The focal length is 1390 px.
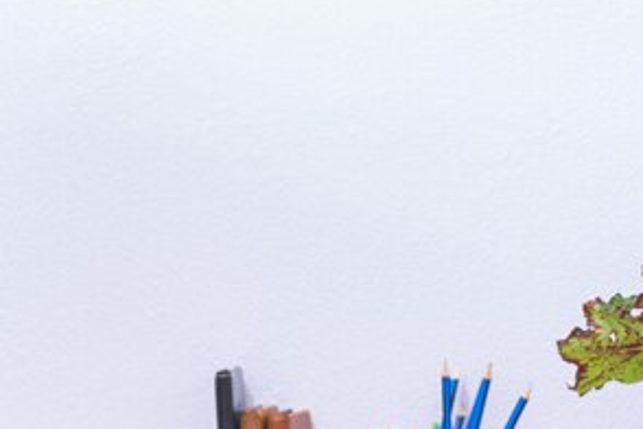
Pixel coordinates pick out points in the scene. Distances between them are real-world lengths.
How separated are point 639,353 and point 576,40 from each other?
346mm

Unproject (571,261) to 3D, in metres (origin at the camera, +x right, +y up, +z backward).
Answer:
(0.24, -0.04, -1.31)

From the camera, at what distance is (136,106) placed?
4.46ft

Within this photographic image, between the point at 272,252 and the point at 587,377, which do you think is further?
the point at 272,252

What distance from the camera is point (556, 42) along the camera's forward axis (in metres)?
1.33

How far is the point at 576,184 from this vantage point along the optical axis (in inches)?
51.9

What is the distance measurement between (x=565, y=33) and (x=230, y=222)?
366 mm

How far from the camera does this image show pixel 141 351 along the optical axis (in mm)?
1344

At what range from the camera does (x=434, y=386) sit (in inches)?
51.8

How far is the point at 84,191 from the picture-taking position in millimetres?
1360

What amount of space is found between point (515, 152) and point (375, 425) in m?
0.29

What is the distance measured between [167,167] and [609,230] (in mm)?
426

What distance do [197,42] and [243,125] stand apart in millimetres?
91

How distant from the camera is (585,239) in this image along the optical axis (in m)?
1.31

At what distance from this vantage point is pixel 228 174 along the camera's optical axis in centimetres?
135

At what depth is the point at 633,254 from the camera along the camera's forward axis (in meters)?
1.31

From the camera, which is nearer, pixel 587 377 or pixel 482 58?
pixel 587 377

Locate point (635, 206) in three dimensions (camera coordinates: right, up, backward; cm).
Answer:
(30, 1, -131)

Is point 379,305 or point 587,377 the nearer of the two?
point 587,377

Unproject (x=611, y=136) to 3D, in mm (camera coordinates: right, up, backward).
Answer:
(277, 75, -1320)

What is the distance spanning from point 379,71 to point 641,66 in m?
0.25
